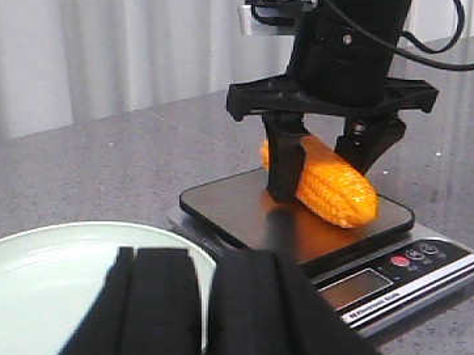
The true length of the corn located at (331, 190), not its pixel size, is 6.4 cm.
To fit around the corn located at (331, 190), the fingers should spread 4.3 cm.
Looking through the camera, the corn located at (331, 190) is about 45.8 cm away.
